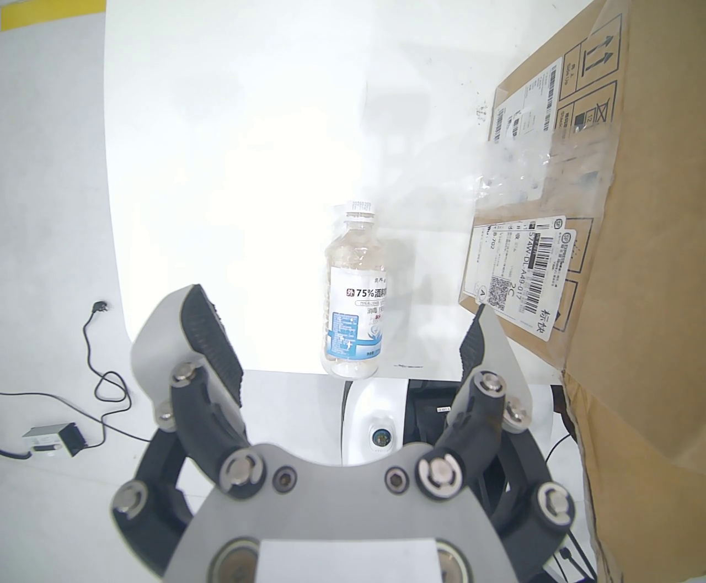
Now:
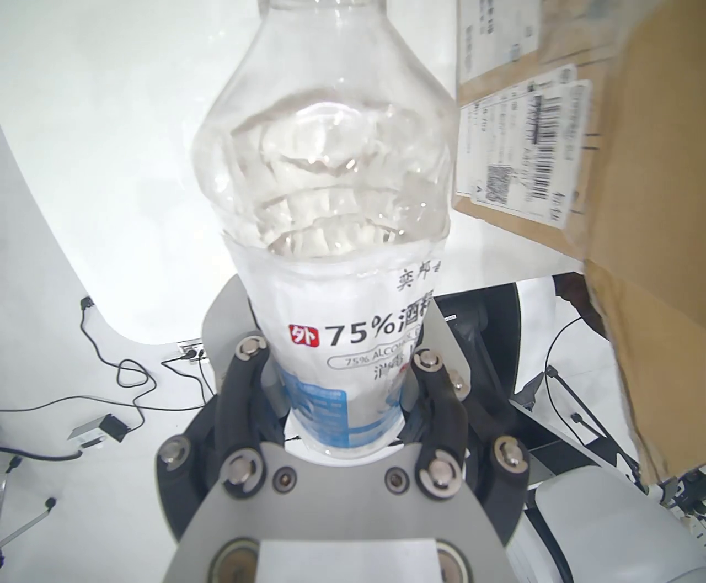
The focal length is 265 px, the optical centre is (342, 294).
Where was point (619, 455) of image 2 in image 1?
out of view
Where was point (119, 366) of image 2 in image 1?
[103, 377]
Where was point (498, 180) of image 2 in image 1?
[499, 289]
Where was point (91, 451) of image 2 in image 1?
[41, 456]
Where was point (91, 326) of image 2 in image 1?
[94, 329]
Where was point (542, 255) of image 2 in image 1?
[537, 363]
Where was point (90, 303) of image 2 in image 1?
[103, 308]
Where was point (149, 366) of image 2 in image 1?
[131, 385]
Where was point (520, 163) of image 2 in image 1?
[518, 280]
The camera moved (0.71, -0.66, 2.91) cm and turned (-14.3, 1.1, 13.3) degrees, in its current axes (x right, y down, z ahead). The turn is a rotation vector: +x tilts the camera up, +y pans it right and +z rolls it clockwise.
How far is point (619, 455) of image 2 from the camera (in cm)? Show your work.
Match in image 1: out of view, so can't triangulate
Estimated depth ≈ 112.9 cm
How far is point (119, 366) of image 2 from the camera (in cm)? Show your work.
Match in image 1: (103, 377)
Lens distortion: too large to triangulate
Estimated depth ≈ 105.8 cm
